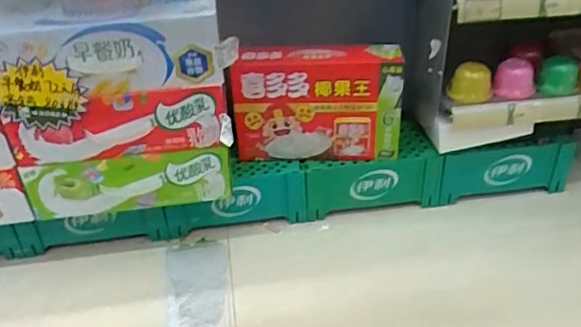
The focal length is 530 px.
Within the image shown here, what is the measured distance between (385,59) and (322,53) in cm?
11.6

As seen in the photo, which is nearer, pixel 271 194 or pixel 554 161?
pixel 271 194

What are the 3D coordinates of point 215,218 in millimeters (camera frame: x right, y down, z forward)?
(-146, 107, 1039)

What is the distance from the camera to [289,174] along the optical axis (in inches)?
40.03

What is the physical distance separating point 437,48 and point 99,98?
0.59 meters

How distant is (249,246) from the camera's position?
1034 millimetres

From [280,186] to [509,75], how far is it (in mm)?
480

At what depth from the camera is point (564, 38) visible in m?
1.18

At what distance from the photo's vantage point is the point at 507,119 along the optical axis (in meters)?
1.01

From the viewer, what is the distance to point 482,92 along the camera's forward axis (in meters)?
1.01

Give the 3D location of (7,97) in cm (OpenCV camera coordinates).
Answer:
(-43.3, -10.2, 81.5)

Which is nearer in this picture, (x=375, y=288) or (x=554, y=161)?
(x=375, y=288)

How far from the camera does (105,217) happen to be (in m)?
1.00

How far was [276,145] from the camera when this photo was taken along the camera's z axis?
103.0 centimetres

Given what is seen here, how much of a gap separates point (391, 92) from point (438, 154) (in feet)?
0.58

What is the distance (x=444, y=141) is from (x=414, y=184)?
0.359 ft

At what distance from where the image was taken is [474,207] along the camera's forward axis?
1104 mm

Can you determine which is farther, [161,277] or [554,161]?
[554,161]

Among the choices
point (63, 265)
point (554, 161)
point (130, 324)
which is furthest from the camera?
point (554, 161)

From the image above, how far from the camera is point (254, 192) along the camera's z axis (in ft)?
3.32

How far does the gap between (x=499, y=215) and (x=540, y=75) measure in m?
0.29

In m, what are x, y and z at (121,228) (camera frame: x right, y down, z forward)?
(-0.323, 0.126, 1.023)

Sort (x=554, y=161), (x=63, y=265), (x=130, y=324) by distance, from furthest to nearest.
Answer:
1. (x=554, y=161)
2. (x=63, y=265)
3. (x=130, y=324)
